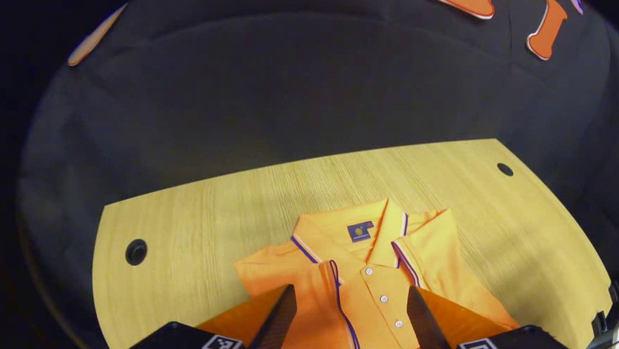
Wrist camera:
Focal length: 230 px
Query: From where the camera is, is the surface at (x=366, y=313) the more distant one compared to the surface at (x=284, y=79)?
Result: No
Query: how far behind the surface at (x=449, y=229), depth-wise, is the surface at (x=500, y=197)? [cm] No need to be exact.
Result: 6 centimeters
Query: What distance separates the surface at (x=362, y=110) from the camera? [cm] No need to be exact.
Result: 41 centimeters
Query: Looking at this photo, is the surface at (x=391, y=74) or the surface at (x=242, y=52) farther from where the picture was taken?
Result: The surface at (x=391, y=74)
